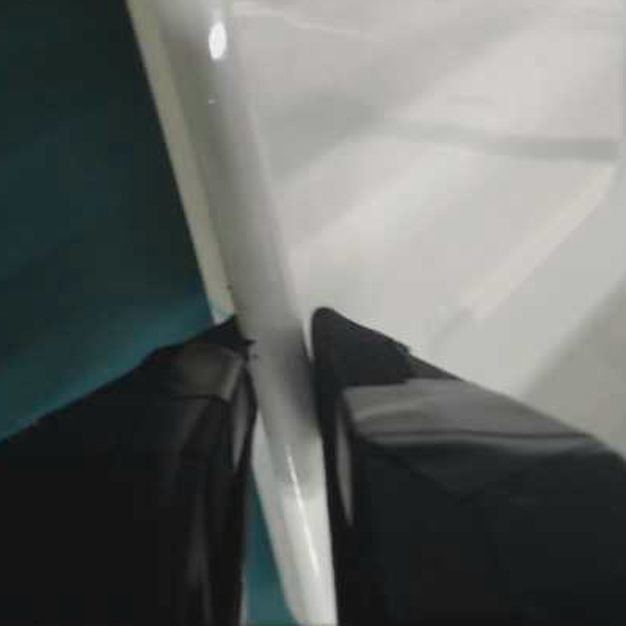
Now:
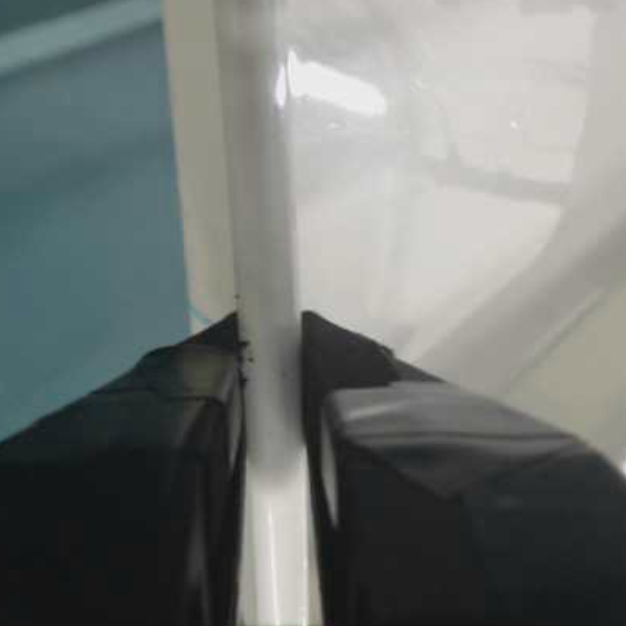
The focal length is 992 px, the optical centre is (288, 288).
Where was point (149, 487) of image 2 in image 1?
on the gripper
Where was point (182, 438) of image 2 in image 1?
on the gripper
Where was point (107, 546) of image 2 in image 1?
on the gripper
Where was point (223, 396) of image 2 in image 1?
on the gripper
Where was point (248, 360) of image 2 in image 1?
moved
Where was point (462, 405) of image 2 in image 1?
on the gripper
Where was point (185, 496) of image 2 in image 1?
on the gripper
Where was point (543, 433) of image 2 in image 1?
on the gripper
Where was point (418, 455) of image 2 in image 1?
on the gripper
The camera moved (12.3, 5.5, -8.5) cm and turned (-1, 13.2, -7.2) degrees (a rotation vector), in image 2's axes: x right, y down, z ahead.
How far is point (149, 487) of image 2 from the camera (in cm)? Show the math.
In image 1: it moves with the camera, so can't triangulate
Depth by eye ≈ 8.3 cm
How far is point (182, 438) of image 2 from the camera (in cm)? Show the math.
In image 1: it moves with the camera, so can't triangulate
Depth by eye ≈ 9.6 cm
